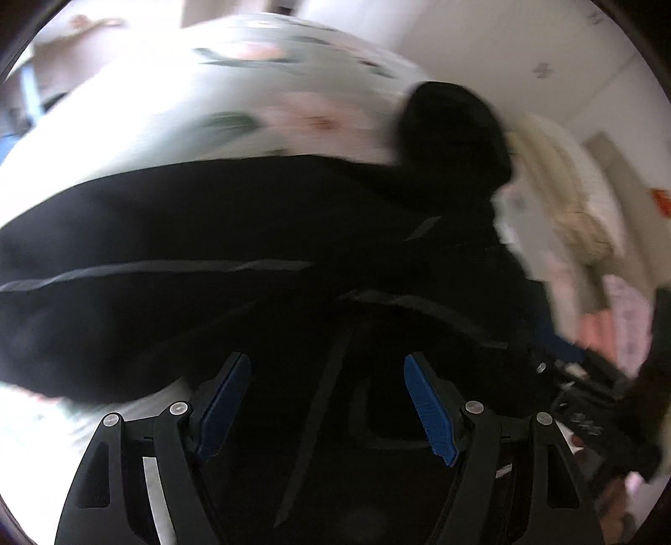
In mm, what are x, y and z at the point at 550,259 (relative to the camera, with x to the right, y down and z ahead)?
(674, -81, 588)

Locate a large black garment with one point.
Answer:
[235,235]

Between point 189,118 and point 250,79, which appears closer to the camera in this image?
point 189,118

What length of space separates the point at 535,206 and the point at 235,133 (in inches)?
38.57

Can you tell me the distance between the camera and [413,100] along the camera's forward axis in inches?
11.97

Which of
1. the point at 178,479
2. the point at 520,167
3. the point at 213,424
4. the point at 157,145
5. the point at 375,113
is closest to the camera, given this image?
the point at 178,479

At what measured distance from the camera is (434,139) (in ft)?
1.047

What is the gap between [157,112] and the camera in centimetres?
24.2

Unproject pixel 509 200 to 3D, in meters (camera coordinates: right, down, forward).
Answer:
(0.494, -0.236, 0.572)

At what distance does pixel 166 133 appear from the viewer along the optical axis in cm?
23.7

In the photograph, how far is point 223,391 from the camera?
84mm

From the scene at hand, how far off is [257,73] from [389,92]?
0.344 m

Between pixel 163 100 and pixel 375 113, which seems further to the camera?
pixel 375 113

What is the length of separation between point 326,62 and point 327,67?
0.046 meters

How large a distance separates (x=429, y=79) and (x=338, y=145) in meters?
0.895

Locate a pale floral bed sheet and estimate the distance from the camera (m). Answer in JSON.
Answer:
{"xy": [235, 101], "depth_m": 0.300}

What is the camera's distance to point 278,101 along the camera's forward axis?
332 mm

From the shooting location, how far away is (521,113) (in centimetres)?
116.0

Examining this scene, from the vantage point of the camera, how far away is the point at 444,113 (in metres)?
0.310
